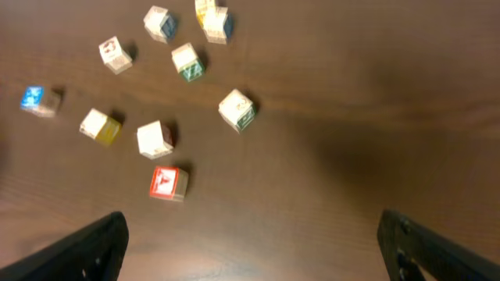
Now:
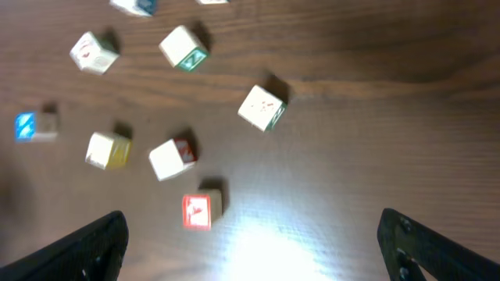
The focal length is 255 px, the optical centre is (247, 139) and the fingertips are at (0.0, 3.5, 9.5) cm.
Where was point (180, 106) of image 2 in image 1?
[171, 104]
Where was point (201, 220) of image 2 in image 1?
[166, 190]
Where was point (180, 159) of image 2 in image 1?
[162, 138]
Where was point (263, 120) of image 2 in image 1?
[235, 115]
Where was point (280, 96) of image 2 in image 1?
[252, 99]
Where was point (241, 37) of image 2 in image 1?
[232, 62]
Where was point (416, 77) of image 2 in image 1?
[350, 106]
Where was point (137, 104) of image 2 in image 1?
[137, 98]
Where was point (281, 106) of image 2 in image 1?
[251, 108]
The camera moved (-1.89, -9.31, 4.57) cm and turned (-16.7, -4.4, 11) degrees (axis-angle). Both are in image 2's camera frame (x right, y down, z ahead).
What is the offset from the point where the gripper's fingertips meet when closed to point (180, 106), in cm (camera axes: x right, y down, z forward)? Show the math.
In image 1: (171, 104)
Lens distortion: small
Without the rotation = (171, 104) rotated by (16.7, 4.4, -11) degrees = (174, 40)
Disparity in y = 40 - 106 = -66 px
Pixels from centre = 40 - 139 = -99 px
Depth = (focal length × move down - pixels from centre × move ahead) / disparity = (255 × (-9.31) - (-99) × 4.57) / (-66) = (-2374.05 - (-452.43)) / (-66) = -1921.62 / (-66) = 29.1 cm
Right of the camera ≈ -7.8 cm
Down from the camera ≈ -3.8 cm
From the fingertips = (right, down, depth) - fingertips = (-7.8, -3.8, 29.1) - (0.0, 3.5, 9.5) = (-7.8, -7.3, 19.6) cm
Between the fingers? no
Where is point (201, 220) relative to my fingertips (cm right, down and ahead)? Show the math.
In image 1: (166, 190)
Lens distortion: small
Without the rotation = (166, 190) rotated by (16.7, 4.4, -11) degrees = (192, 127)
Disparity in y = 127 - 220 = -93 px
Pixels from centre = 127 - 139 = -12 px
Depth = (focal length × move down - pixels from centre × move ahead) / disparity = (255 × (-9.31) - (-12) × 4.57) / (-93) = (-2374.05 - (-54.84)) / (-93) = -2319.21 / (-93) = 24.9 cm
Right of the camera = (x - centre x) × depth / focal length = (201 - 247) × 24.9 / 255 = -4.5 cm
Down from the camera = (y - centre y) × depth / focal length = (220 - 139) × 24.9 / 255 = 7.9 cm
From the fingertips = (right, down, depth) - fingertips = (-4.5, 7.9, 24.9) - (0.0, 3.5, 9.5) = (-4.5, 4.4, 15.4) cm
Between the fingers? no
